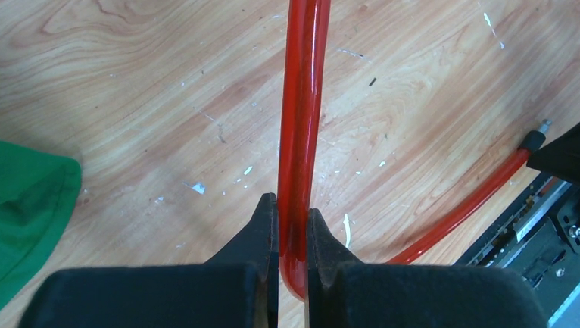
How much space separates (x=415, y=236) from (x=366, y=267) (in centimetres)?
31.2

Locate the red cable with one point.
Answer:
(303, 100)

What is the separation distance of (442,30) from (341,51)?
0.113 m

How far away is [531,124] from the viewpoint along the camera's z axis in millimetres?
355

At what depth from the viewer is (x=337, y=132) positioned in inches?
11.44

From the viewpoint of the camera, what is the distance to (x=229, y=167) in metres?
0.266

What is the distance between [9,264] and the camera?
0.729ft

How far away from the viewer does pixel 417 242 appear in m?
0.316

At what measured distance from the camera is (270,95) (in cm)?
27.3

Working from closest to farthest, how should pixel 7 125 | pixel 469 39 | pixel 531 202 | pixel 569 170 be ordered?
pixel 7 125 → pixel 569 170 → pixel 469 39 → pixel 531 202

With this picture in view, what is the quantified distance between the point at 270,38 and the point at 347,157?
0.395ft

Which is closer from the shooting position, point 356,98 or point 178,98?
point 178,98

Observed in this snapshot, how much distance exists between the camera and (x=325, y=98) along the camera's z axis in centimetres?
28.6

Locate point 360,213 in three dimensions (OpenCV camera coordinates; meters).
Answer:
(0.066, 0.046, 0.300)

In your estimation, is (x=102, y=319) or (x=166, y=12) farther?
(x=166, y=12)

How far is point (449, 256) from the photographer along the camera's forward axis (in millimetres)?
331

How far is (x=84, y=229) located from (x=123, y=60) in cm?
12.7

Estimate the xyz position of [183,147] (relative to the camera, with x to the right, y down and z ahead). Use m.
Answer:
(-0.082, -0.013, 0.256)
